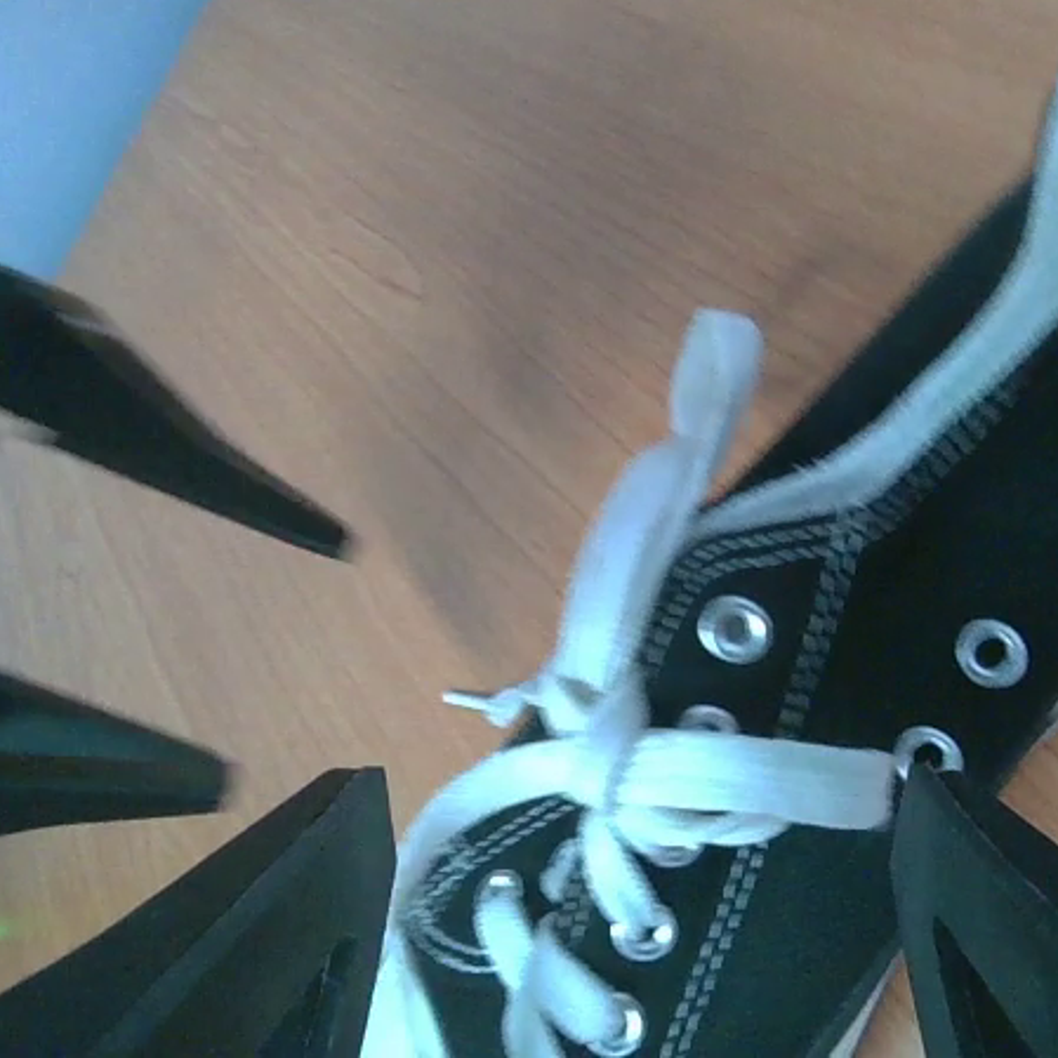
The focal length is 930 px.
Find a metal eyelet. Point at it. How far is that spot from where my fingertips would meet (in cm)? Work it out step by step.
Where the fingertips would meet: pixel (642, 818), depth ≈ 9.5 cm
Metal eyelet: pixel (734, 627), depth ≈ 13.5 cm
Forward = object depth − fingertip depth = 13.5 − 9.5 = 4.0 cm
Right of the fingertips ≈ 1.4 cm
Down from the fingertips ≈ -1.4 cm
Straight-line distance = √(forward² + right² + down²) = √(4.0² + 1.4² + (-1.4)²) = 4.5 cm
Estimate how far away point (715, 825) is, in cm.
12.4
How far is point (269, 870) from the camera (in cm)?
6.8
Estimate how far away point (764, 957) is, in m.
0.138
